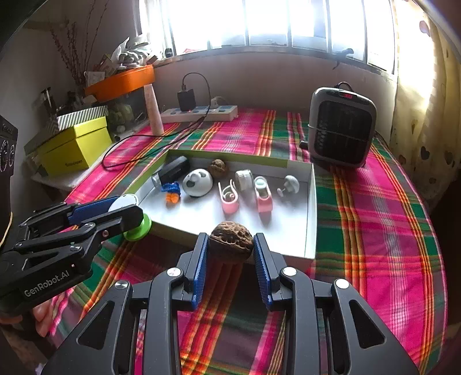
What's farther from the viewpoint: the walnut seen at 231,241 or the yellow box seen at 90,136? The yellow box is further away.
